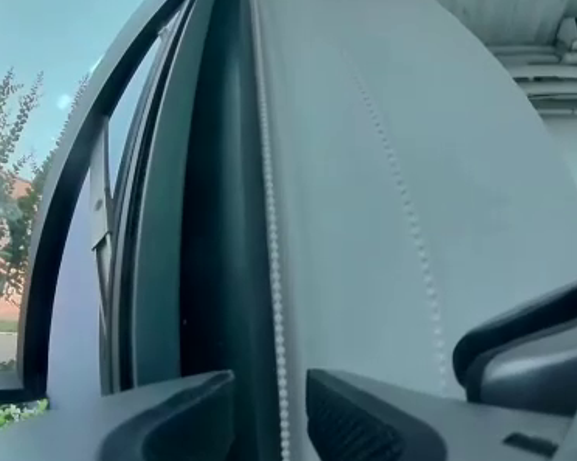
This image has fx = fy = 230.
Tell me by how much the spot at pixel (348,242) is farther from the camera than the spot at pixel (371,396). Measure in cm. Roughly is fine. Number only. 10
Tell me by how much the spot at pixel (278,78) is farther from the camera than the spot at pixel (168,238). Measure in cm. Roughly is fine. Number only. 11
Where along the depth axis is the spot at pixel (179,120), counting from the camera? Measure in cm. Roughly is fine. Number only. 16
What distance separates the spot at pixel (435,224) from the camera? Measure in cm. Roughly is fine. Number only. 14
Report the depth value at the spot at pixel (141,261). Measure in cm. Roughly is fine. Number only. 11
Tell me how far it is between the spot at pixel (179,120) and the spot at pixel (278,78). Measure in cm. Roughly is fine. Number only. 13
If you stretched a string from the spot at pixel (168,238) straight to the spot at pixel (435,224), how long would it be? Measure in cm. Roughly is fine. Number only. 16
